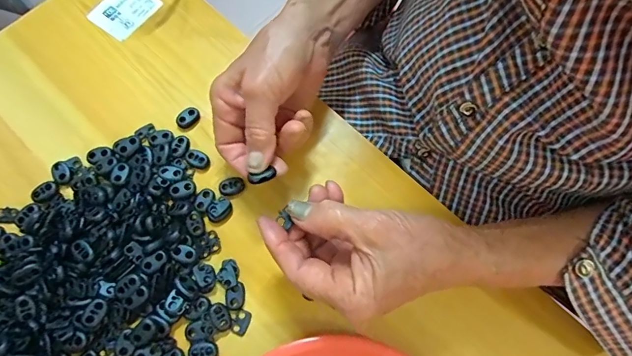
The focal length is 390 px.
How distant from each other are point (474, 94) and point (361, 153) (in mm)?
113

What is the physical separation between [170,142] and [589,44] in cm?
30.4

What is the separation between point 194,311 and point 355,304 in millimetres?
140

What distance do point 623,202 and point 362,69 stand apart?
0.236 metres

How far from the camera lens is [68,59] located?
1.418 feet

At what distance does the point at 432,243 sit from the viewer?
231 millimetres

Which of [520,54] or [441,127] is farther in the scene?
[441,127]

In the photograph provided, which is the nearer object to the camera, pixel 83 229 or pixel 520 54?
pixel 520 54

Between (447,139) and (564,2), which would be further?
(447,139)

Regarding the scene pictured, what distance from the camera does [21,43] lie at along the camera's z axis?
1.280 ft

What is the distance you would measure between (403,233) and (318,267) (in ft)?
0.184

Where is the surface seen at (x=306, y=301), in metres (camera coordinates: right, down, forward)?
(-0.008, 0.099, 0.309)

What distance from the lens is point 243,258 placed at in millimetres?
319

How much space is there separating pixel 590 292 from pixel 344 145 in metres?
0.212

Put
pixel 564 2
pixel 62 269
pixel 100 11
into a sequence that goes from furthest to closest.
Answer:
pixel 100 11 > pixel 62 269 > pixel 564 2

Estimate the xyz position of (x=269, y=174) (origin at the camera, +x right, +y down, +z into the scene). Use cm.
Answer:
(-3.4, -0.3, 28.5)

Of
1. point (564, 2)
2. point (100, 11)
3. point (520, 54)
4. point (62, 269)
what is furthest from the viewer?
point (100, 11)

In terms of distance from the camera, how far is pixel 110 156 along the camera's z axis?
1.095ft

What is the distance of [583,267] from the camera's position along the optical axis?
25.2 cm

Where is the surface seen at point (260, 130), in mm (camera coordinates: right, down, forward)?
(-40, -34, 277)

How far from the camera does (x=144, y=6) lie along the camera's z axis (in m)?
0.389

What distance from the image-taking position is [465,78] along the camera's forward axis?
288 mm

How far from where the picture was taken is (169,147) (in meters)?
0.335
